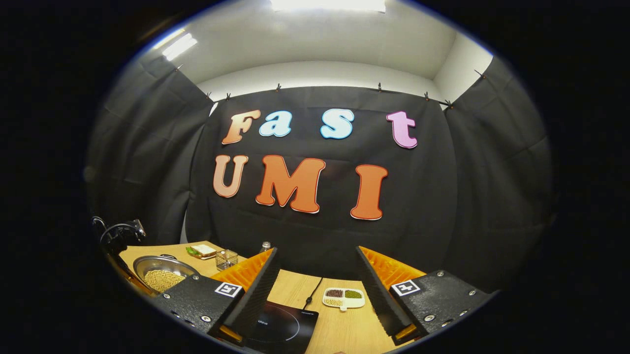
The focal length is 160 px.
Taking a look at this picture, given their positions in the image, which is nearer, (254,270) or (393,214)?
(254,270)

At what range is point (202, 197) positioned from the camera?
0.87 meters

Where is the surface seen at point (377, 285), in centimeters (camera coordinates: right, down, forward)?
(3.8, 6.2, 7.4)

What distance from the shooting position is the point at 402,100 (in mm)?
650

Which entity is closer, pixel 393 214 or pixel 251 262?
pixel 251 262

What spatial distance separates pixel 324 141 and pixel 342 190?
0.879ft

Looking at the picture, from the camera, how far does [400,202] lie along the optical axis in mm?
638

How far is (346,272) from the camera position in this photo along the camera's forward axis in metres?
0.67

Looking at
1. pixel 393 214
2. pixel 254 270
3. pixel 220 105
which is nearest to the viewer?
pixel 254 270

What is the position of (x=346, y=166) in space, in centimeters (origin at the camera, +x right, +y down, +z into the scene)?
(14.8, -12.7, 69.0)

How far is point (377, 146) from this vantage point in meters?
0.67

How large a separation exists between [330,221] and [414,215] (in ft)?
1.28

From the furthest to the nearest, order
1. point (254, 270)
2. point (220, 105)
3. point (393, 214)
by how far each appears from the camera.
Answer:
1. point (220, 105)
2. point (393, 214)
3. point (254, 270)

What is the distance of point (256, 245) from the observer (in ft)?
2.54

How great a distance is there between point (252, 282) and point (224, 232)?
911 millimetres

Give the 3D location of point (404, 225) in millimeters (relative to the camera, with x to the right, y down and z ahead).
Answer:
(411, 167, 628)

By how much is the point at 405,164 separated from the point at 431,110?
45.7cm

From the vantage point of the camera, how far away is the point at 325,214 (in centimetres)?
70.0

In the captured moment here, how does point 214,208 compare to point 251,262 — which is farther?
point 214,208

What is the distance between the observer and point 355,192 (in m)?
0.68

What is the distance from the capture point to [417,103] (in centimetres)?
63.4

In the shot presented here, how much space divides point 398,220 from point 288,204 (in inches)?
19.93

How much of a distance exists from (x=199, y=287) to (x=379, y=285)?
101mm
